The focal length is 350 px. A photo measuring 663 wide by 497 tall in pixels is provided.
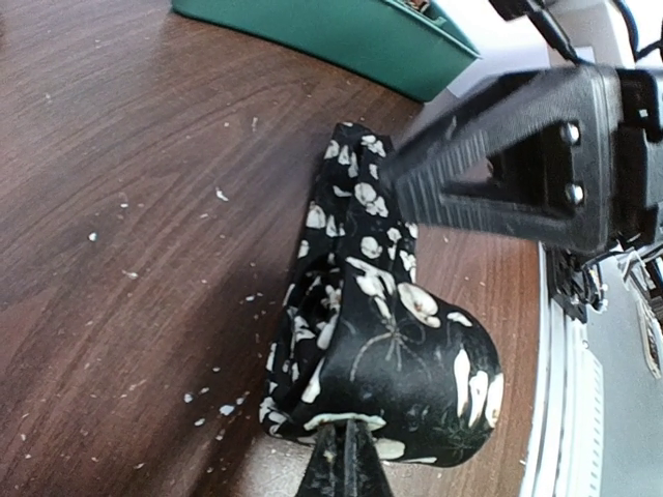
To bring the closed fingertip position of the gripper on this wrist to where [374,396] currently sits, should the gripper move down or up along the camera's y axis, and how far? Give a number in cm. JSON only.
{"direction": "up", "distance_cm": 1.8}

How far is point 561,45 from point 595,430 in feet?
1.031

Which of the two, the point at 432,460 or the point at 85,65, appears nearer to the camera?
the point at 432,460

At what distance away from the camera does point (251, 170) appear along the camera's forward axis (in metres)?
0.184

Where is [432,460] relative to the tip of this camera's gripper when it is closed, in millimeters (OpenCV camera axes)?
(28, 11, 2)

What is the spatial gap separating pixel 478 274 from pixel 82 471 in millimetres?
259

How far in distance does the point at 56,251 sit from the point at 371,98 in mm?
273

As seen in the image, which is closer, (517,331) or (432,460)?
(432,460)

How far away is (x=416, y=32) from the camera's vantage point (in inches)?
10.26

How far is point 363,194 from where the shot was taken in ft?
0.656

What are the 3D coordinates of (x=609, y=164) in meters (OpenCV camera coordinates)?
(0.090, -0.032, 0.090)

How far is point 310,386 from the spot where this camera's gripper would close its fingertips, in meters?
0.026

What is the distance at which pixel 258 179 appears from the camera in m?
0.183

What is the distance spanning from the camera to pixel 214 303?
13.9 centimetres

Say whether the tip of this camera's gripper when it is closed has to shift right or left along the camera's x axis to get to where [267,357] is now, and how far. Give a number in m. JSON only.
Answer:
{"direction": "left", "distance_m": 0.032}

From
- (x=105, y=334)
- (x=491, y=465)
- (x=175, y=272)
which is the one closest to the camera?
(x=105, y=334)

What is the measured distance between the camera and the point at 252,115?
205mm

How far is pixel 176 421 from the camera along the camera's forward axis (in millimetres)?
108

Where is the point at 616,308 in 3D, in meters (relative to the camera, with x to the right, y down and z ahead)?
(0.409, 0.074, 0.403)

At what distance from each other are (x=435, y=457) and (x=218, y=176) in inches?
6.28

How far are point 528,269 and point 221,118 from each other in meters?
0.287

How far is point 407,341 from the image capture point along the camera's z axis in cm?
8.9

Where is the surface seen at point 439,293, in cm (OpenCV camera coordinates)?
(6.2, 2.2, 21.3)

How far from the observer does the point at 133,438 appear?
9.7 cm

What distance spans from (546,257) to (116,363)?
380mm

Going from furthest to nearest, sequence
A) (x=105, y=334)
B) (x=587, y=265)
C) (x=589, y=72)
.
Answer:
(x=587, y=265), (x=105, y=334), (x=589, y=72)

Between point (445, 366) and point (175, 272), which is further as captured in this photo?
point (175, 272)
